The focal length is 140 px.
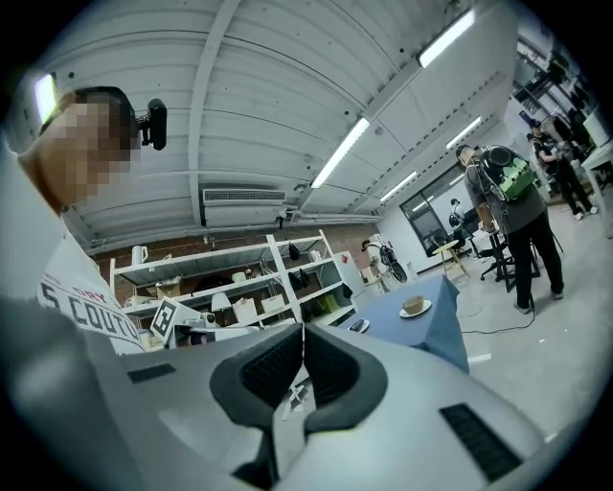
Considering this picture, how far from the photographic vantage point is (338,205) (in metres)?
3.831

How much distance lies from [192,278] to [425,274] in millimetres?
5945

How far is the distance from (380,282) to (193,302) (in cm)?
335.4

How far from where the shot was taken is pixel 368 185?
3389 mm

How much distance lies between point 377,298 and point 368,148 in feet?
8.372

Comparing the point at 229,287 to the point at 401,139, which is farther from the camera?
the point at 401,139

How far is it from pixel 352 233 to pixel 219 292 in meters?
3.788

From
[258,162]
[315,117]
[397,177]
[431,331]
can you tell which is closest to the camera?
[431,331]

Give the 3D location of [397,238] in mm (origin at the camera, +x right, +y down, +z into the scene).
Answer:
(3352, -461, 4814)

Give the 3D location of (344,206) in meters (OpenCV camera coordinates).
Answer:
(1.112, -1.286, 4.035)

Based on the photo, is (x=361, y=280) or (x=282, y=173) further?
(x=361, y=280)

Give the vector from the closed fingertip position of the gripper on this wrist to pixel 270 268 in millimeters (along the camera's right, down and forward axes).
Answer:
(-597, 256, 2293)

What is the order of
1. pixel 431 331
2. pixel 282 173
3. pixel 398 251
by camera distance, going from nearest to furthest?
1. pixel 431 331
2. pixel 282 173
3. pixel 398 251

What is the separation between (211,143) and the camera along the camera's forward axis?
4.001ft

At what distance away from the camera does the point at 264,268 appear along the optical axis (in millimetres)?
2282

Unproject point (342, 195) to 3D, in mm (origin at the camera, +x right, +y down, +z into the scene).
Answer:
(904, -1388, 3414)

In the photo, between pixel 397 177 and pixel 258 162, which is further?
pixel 397 177

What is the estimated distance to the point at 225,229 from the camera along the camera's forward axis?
2097 millimetres

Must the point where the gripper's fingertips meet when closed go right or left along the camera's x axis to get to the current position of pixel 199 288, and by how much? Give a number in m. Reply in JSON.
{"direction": "left", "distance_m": 1.072}

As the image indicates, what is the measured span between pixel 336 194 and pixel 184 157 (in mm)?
3004

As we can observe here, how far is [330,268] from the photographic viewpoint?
248.1 centimetres

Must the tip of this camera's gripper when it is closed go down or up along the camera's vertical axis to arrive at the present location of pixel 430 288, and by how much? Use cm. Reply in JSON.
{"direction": "down", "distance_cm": 17.0}

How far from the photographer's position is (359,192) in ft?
11.637

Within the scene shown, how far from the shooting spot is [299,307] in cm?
170.5

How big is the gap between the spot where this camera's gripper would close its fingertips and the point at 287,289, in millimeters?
1693

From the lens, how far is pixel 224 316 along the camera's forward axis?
4.322 ft

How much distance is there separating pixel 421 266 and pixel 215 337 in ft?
18.833
